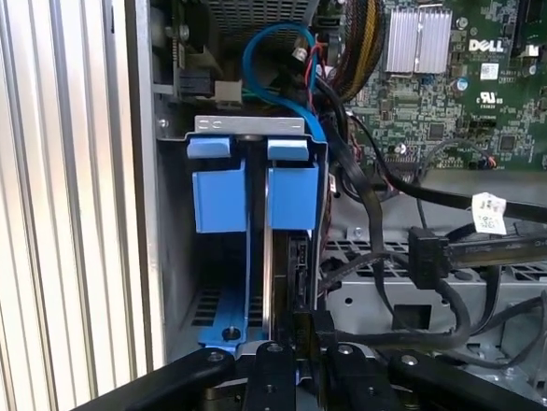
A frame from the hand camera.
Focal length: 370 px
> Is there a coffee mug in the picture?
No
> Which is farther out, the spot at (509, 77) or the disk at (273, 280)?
It's the spot at (509, 77).
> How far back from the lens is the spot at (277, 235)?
16.3 cm from the camera.
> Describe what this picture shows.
A black gripper reaches into an open Dell computer case with blue plastic drive holders, a green circuit board and several cables, beside a ridged light-colored surface.
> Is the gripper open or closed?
Closed or nearly closed
